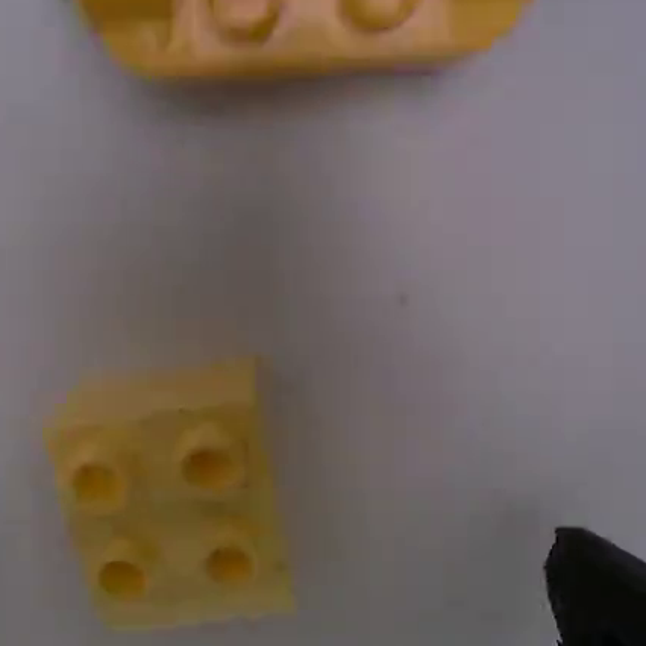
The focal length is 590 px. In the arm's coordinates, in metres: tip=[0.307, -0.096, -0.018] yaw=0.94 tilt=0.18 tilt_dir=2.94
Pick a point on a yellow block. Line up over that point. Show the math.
Yellow block: pixel (176, 502)
Going straight down, the gripper lands at: (264, 563)
Error right in the image: about -0.012 m
Error up in the image: about 0.013 m
Image right, in the arm's axes = (cos(yaw), sin(yaw)) = (cos(0.94), sin(0.94)) = (0.590, 0.808)
Image up, in the arm's axes = (-sin(yaw), cos(yaw)) = (-0.808, 0.590)
Move = error right * image right + error up * image up = -0.012 * (0.590, 0.808) + 0.013 * (-0.808, 0.590) = (-0.018, -0.002) m
New position = tip + move = (0.307, -0.096) + (-0.018, -0.002) = (0.289, -0.098) m
Length of the move = sqrt((-0.018)^2 + (-0.002)^2) = 0.018 m
Already lined up (within 0.02 m)? 0.018 < 0.02, so yes
